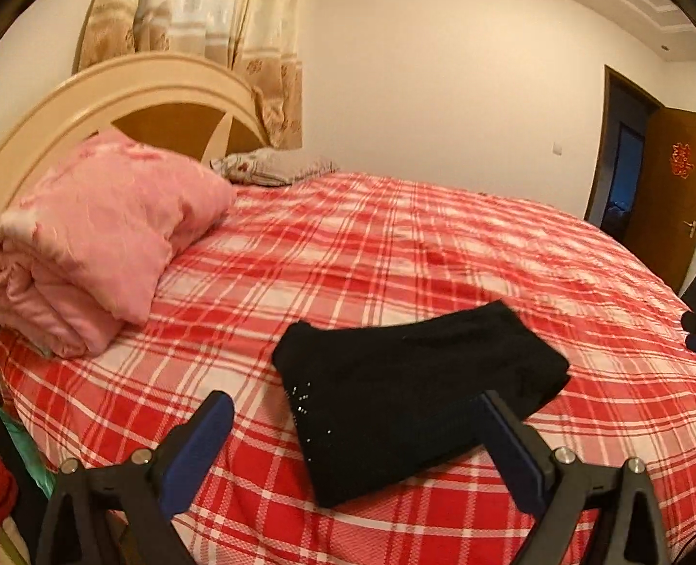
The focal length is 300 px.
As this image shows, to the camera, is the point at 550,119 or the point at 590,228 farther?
the point at 550,119

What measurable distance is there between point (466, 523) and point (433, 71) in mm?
2464

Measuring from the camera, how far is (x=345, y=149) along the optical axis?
2.08 m

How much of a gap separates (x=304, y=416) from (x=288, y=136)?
168.6cm

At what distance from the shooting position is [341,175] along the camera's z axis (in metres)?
1.35

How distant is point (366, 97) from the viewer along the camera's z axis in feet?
6.25

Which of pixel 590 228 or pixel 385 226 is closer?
pixel 385 226

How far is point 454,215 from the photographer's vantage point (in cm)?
86.5

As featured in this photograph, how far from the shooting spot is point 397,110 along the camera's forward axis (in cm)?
193.5

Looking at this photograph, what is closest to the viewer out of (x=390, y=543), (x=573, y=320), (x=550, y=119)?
(x=390, y=543)

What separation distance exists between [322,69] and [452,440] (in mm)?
2383

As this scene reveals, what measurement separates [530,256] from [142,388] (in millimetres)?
807

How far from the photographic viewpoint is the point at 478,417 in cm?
10.3

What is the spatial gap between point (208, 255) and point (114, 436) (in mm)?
363

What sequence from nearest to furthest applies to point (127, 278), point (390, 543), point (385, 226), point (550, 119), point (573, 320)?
1. point (390, 543)
2. point (127, 278)
3. point (573, 320)
4. point (385, 226)
5. point (550, 119)

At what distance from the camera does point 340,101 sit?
1914mm

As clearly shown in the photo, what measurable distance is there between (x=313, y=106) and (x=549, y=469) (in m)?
2.33

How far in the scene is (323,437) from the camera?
0.20m

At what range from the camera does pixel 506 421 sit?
8.3 centimetres

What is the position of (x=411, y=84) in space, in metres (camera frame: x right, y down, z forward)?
(0.463, -1.495, 1.831)

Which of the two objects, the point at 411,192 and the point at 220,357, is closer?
the point at 220,357

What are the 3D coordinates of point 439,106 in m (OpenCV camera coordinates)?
(0.675, -1.344, 1.877)

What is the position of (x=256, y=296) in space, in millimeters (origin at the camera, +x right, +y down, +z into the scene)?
(-125, 17, 394)
